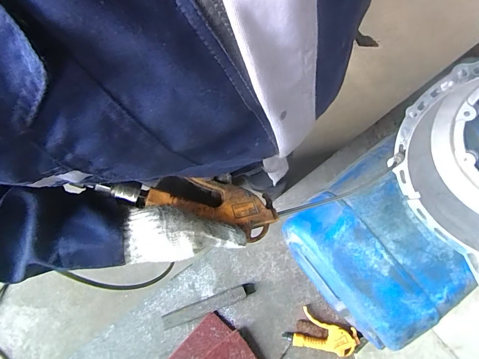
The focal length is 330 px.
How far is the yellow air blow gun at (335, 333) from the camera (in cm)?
73.2
